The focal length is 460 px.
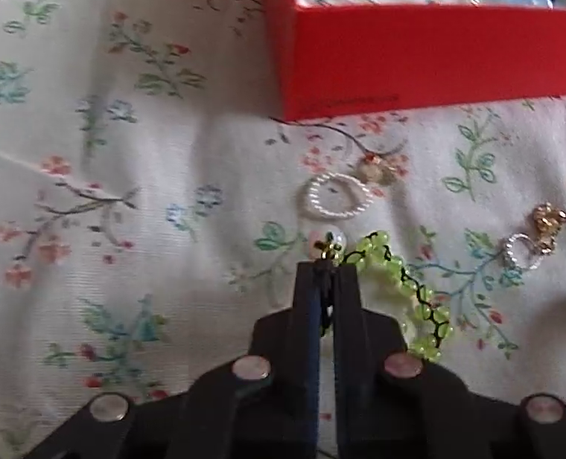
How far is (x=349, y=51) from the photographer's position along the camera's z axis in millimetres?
142

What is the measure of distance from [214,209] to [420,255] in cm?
7.6

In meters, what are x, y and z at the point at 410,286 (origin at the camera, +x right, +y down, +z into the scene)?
(0.043, 0.020, 0.152)

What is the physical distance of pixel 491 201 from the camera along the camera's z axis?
17.0cm

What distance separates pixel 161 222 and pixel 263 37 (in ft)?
0.308

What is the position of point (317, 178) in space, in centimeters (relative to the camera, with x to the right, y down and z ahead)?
(1.3, -1.9, 16.7)

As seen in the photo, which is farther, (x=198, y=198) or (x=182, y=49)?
(x=182, y=49)

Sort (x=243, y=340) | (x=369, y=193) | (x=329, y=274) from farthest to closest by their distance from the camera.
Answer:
(x=369, y=193) → (x=243, y=340) → (x=329, y=274)

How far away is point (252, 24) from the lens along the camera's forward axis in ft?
0.625

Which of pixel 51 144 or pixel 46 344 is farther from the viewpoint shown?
pixel 51 144

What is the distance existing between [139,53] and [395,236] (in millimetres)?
128

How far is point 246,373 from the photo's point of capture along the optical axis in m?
0.082

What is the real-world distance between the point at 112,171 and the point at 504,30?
0.153 m

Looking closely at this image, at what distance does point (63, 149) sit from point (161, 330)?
7.9 cm

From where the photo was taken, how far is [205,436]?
0.068 m

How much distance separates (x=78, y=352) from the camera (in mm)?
136

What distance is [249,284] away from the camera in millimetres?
153

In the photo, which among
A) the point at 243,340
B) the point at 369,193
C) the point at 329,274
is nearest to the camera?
the point at 329,274

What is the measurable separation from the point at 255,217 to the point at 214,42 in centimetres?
8.2

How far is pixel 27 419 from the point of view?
12.5 centimetres

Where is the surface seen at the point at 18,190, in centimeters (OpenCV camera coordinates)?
(-10.1, -1.1, 15.4)

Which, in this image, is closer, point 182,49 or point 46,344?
point 46,344

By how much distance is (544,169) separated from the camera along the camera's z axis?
0.174 m
